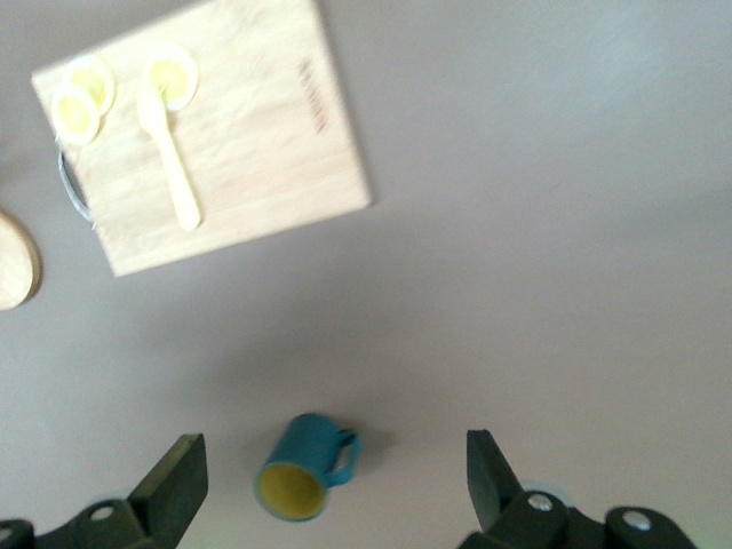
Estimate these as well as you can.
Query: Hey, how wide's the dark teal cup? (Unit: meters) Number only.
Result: 0.076
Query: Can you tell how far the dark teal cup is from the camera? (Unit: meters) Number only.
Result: 0.506
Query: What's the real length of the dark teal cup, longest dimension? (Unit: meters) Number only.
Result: 0.121
